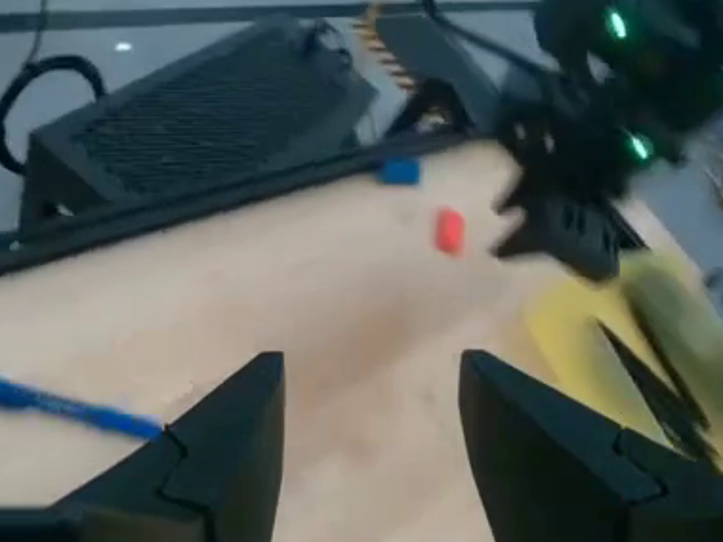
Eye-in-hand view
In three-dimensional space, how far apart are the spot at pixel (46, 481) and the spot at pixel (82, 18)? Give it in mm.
around 1733 millimetres
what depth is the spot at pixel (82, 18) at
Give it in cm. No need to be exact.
around 170 centimetres
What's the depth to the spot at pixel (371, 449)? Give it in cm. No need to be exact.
around 42 centimetres
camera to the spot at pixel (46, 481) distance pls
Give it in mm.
around 310 millimetres
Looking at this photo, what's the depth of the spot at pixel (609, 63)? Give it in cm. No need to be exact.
around 35 centimetres
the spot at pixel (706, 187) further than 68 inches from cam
yes
